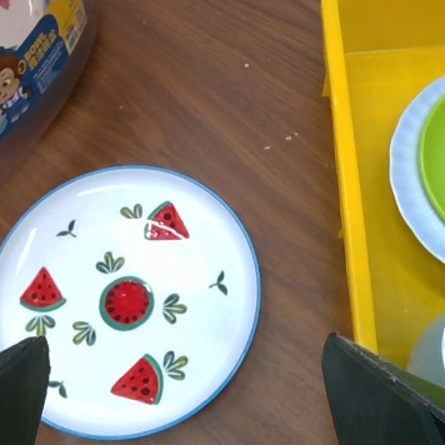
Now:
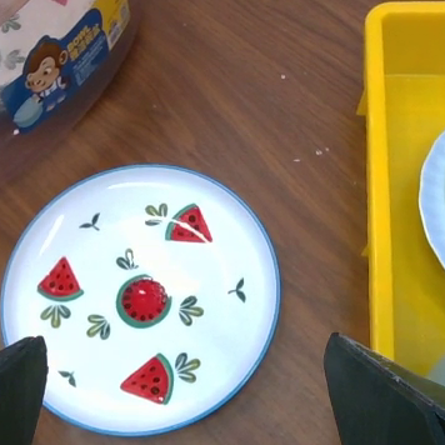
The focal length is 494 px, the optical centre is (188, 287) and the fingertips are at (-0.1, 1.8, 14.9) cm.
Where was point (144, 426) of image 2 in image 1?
[138, 428]
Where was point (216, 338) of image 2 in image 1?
[201, 333]
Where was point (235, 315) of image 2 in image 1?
[218, 309]
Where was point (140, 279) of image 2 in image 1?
[121, 281]
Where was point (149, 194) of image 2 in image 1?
[122, 196]
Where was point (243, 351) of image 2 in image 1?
[229, 344]
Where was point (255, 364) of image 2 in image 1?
[242, 356]
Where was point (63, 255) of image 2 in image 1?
[42, 265]
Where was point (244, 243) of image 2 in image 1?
[221, 235]
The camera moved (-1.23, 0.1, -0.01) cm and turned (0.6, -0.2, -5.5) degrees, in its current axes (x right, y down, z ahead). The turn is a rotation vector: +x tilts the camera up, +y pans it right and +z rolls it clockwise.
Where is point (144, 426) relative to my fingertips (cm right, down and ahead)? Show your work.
Match in image 1: (138, 428)
Lens distortion: small
With the camera's turn undone = (138, 428) rotated by (-0.6, 0.2, 5.5) degrees = (126, 428)
Disparity in x = 126 - 144 = -18 px
Pixels from centre = 126 - 188 = -62 px
Depth = (focal length × move right - pixels from centre × move ahead) / disparity = (494 × (-1.23) - (-62) × (-0.01)) / (-18) = (-607.62 - 0.62) / (-18) = -608.24 / (-18) = 33.8 cm
Right of the camera = (x - centre x) × depth / focal length = (144 - 188) × 33.8 / 494 = -3.0 cm
Down from the camera = (y - centre y) × depth / focal length = (426 - 287) × 33.8 / 494 = 9.5 cm
Offset = (right, down, depth) - fingertips = (-3.0, 9.5, 33.8) - (-0.1, 1.8, 14.9) = (-2.9, 7.7, 18.9) cm
Would closing now pinch that exact spot? no
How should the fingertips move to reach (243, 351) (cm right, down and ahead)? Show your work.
Match in image 1: (229, 344)
Lens distortion: small
With the camera's turn undone = (229, 344) rotated by (-0.6, 0.2, 5.5) degrees = (225, 353)
Disparity in x = 225 - 243 = -18 px
Pixels from centre = 225 - 188 = 37 px
Depth = (focal length × move right - pixels from centre × move ahead) / disparity = (494 × (-1.23) - 37 × (-0.01)) / (-18) = (-607.62 - (-0.37)) / (-18) = -607.25 / (-18) = 33.7 cm
Right of the camera = (x - centre x) × depth / focal length = (243 - 188) × 33.7 / 494 = 3.8 cm
Down from the camera = (y - centre y) × depth / focal length = (351 - 287) × 33.7 / 494 = 4.4 cm
Offset = (right, down, depth) - fingertips = (3.8, 4.4, 33.7) - (-0.1, 1.8, 14.9) = (3.9, 2.6, 18.8) cm
Would closing now pinch that exact spot? no
